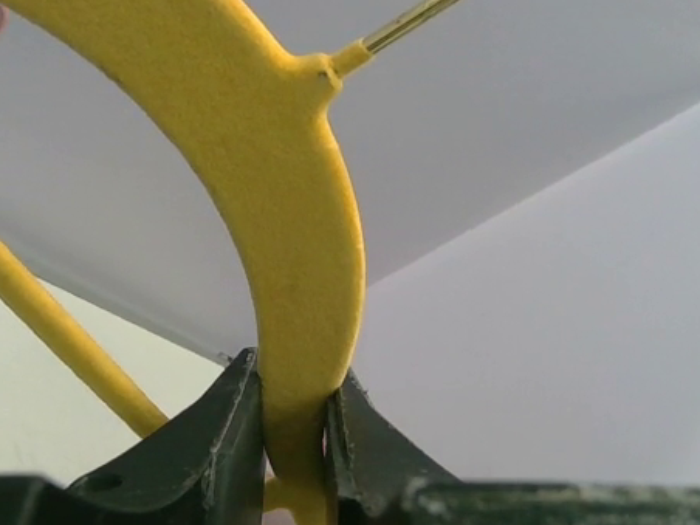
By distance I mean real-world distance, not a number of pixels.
distance from the spot at (223, 273) to the spot at (414, 295) is roughly 304 mm
The scene depth at the spot at (318, 442) is 122 mm.
The spot at (288, 333) and the spot at (468, 449) sit about 788 mm from each other.
Relative to the camera, the spot at (223, 273) sits at a depth of 921 mm.
The spot at (468, 449) is at a depth of 839 mm.
Measured from the camera, the spot at (288, 333) is 112 mm away.
